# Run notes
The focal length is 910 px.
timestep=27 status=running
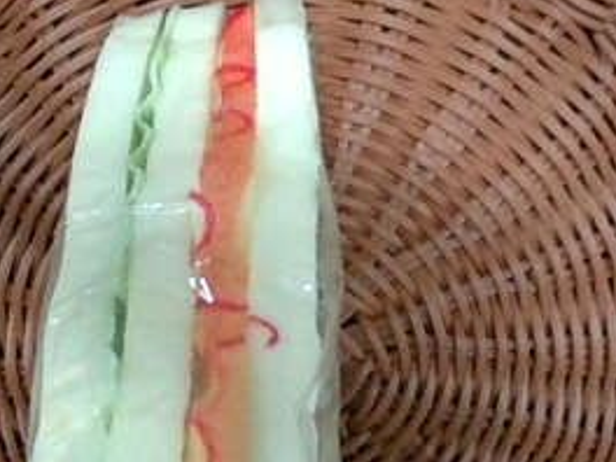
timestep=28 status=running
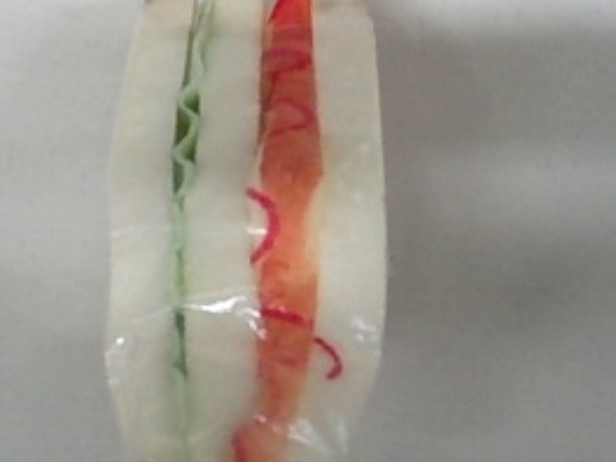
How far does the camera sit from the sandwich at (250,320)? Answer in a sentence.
Relative to the camera, the sandwich at (250,320) sits at a depth of 13.5 cm.
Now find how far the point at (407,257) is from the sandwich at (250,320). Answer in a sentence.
Measured in 3D, the distance from the sandwich at (250,320) to the point at (407,257) is 11.7 cm.
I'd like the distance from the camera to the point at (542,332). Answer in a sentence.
The camera is separated from the point at (542,332) by 25.4 cm.
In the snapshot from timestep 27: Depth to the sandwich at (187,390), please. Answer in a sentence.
The camera sees the sandwich at (187,390) at a depth of 15.0 cm.
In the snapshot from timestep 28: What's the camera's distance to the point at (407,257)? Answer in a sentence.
The point at (407,257) sits 24.6 cm from the camera.
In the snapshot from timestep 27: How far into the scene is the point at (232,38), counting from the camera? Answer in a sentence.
Looking through the camera, the point at (232,38) is about 18.9 cm away.
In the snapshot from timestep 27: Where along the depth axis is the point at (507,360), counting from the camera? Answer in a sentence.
The point at (507,360) has a depth from the camera of 23.6 cm.
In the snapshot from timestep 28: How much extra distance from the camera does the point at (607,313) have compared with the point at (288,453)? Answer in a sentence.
Relative to the camera, the point at (607,313) is deeper than the point at (288,453) by 12.1 cm.
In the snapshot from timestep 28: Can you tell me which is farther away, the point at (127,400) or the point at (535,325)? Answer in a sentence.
Comparing the point at (535,325) and the point at (127,400), the more distant object is the point at (535,325).
